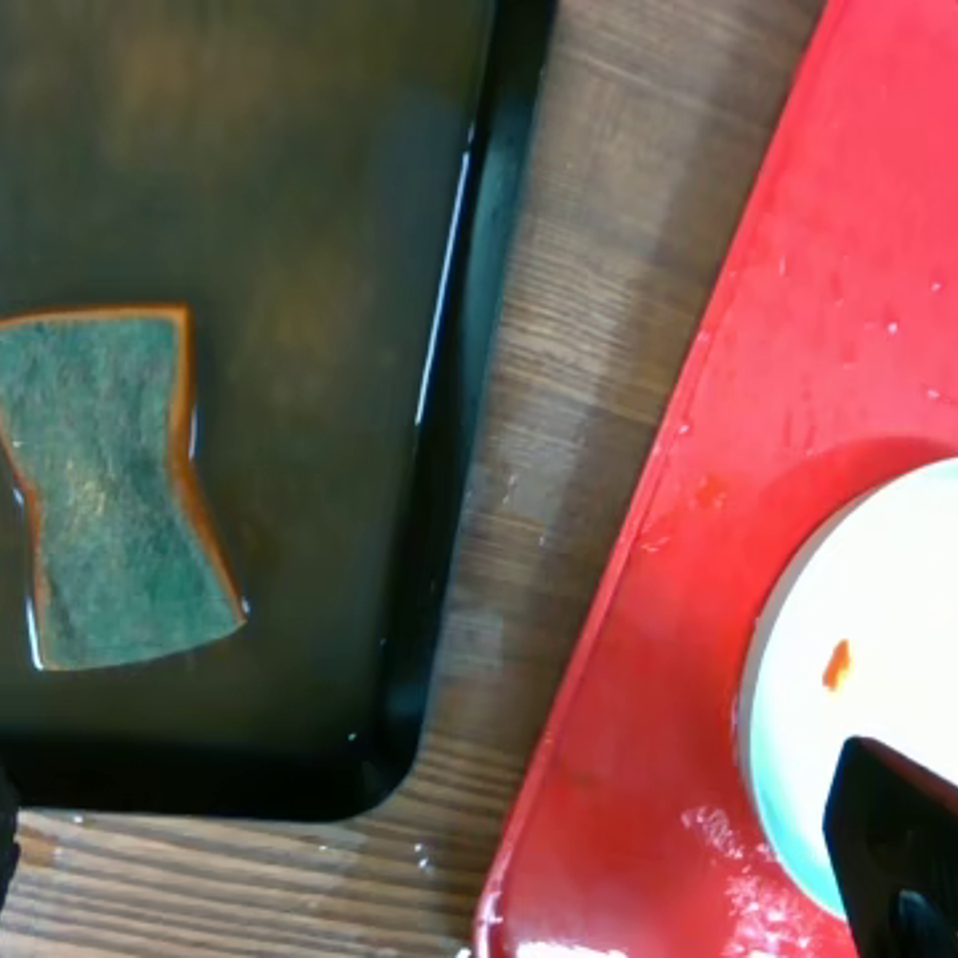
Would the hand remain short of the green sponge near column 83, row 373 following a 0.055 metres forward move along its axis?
Yes
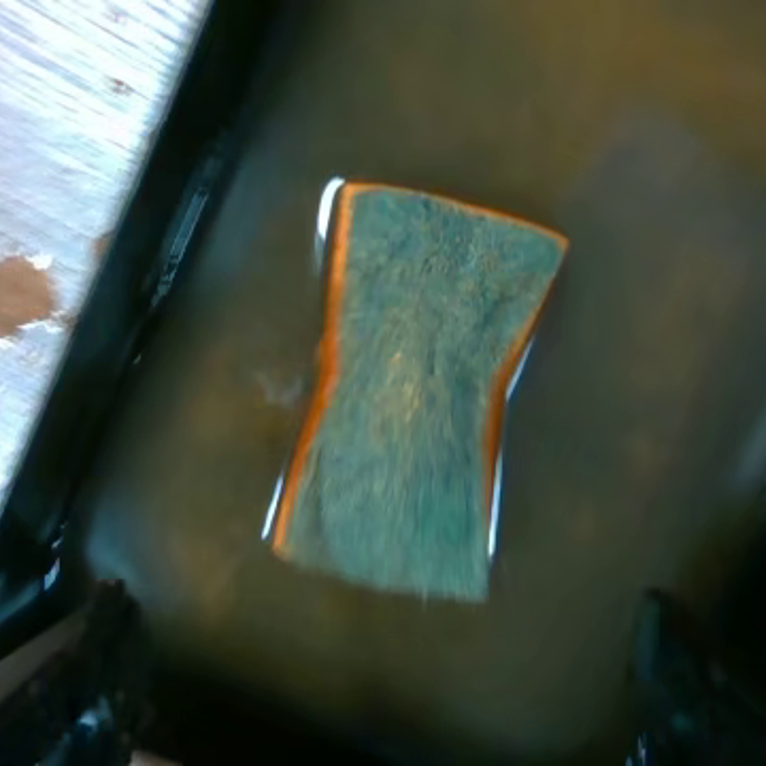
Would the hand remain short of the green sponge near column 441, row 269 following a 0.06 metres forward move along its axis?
Yes
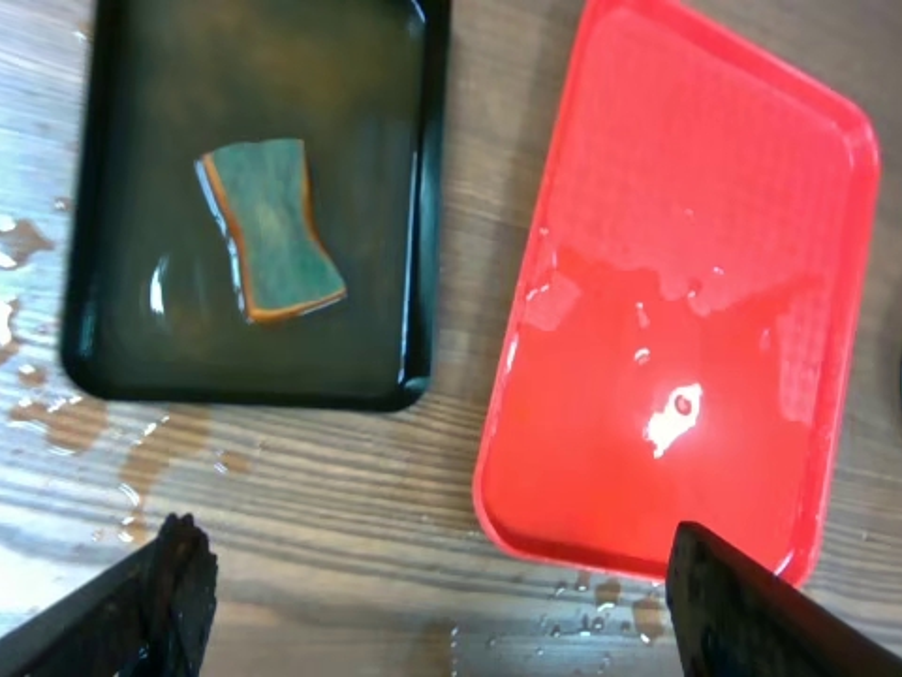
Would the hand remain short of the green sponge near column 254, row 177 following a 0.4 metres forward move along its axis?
No
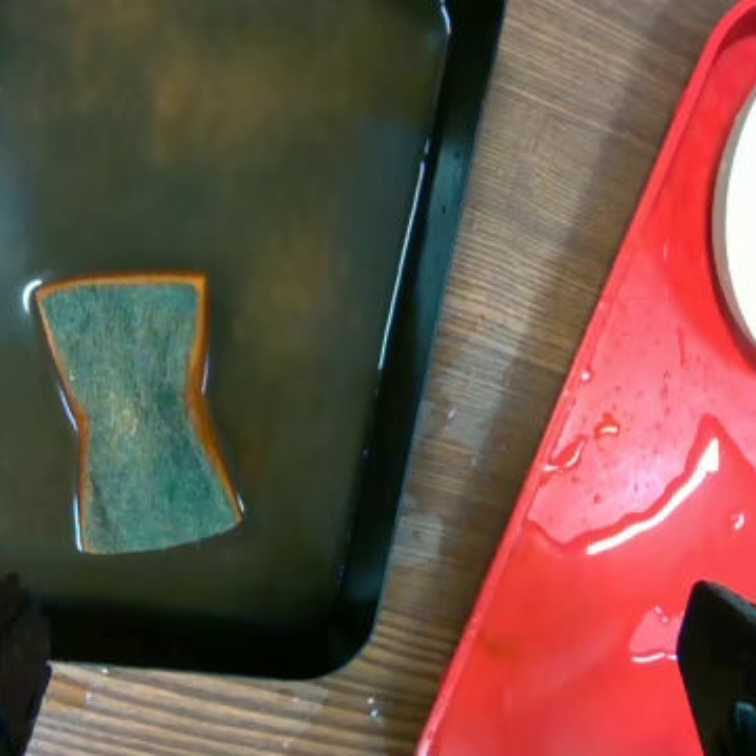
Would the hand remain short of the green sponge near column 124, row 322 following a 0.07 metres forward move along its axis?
Yes
